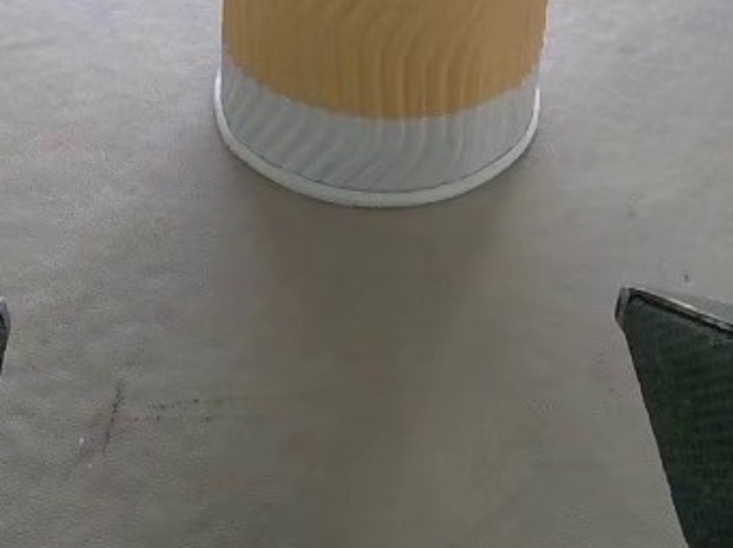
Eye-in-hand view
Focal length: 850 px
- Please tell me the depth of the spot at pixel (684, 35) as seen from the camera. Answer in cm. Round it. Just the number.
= 22
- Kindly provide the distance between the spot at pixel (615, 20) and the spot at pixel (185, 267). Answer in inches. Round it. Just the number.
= 5
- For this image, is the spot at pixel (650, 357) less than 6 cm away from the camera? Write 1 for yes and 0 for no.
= 0
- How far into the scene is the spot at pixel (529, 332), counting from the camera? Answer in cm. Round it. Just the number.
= 15
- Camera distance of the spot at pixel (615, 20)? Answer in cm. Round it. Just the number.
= 22
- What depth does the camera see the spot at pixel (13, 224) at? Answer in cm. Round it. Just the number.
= 16
